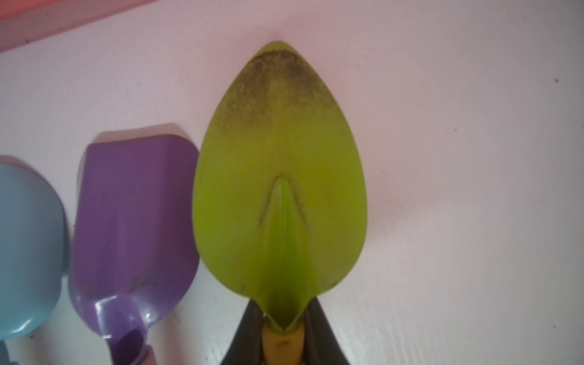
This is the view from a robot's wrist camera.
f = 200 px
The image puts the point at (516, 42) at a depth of 0.114 m.
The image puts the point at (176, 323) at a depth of 0.117 m.
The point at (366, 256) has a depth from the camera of 0.116 m.
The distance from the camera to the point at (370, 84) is 0.115 m.
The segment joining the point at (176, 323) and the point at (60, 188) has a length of 0.098 m.
